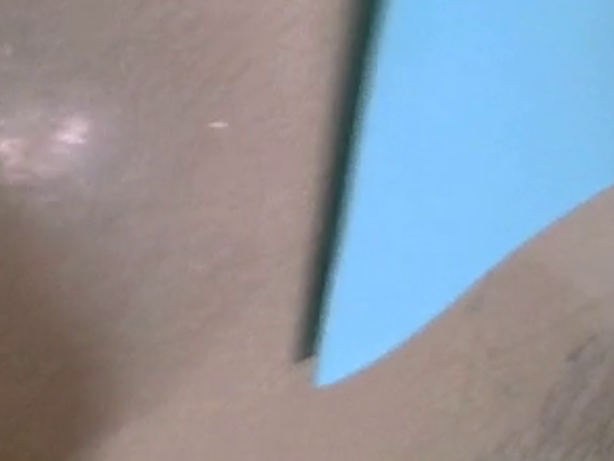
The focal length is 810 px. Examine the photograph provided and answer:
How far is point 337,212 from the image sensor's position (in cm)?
11.1

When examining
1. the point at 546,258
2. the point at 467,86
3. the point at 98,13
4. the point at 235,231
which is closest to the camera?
the point at 98,13

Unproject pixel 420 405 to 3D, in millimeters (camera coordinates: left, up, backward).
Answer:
(-22, -34, -166)

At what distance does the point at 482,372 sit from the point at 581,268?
1.47 inches

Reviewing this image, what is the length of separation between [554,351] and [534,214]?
68 mm

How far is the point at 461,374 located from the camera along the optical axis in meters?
0.176

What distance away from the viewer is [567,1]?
0.428ft

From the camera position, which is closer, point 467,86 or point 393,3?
point 393,3

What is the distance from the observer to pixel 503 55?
12.3 cm

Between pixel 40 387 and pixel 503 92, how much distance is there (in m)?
0.082

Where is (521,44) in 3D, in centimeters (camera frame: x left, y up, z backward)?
(-3.1, 2.8, -12.6)

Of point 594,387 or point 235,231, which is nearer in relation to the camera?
point 235,231

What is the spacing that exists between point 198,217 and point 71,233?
0.017 meters

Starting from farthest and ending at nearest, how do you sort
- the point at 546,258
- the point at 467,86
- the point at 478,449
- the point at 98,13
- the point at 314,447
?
1. the point at 478,449
2. the point at 546,258
3. the point at 314,447
4. the point at 467,86
5. the point at 98,13

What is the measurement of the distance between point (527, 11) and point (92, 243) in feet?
0.248

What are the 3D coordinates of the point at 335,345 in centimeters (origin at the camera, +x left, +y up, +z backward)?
(-0.4, -1.7, -12.5)

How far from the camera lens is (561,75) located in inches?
5.56

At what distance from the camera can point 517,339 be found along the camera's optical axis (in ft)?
0.626

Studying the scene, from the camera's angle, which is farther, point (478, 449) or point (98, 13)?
point (478, 449)

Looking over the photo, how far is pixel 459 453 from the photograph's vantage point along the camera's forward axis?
0.200 metres

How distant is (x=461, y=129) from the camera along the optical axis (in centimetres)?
12.4

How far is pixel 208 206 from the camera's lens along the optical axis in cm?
9.0

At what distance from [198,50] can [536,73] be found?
7.3 cm
